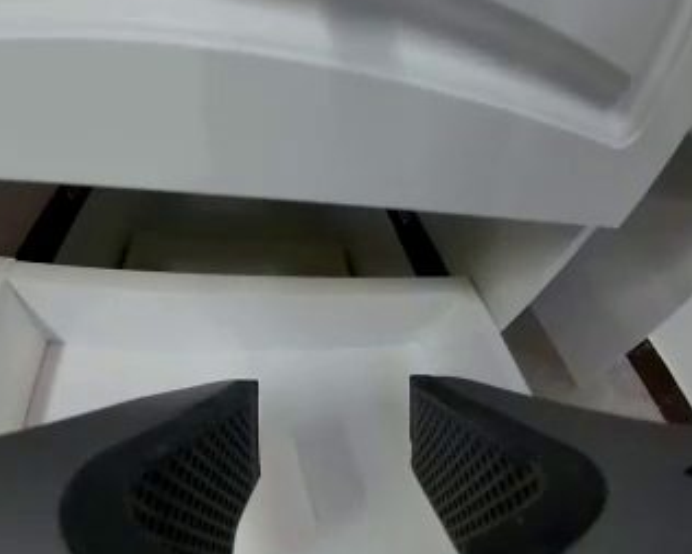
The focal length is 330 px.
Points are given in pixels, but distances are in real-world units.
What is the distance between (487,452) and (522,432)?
1.1 centimetres

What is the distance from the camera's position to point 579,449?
5.4 cm

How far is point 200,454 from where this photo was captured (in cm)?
7.0

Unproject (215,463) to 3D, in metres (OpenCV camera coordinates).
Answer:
(-0.032, 0.048, 0.078)

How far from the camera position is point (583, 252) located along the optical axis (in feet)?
2.289

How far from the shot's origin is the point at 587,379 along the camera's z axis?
705 millimetres

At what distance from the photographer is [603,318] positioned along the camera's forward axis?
66.2 cm

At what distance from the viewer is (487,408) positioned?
3.06 inches

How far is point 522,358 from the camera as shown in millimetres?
769

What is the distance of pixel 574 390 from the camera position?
2.388ft

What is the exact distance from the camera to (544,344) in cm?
79.1

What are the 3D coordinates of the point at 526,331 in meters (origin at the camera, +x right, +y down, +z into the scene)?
(0.465, 0.155, 0.816)

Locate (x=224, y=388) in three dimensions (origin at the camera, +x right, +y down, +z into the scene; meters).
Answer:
(-0.034, 0.033, 0.092)
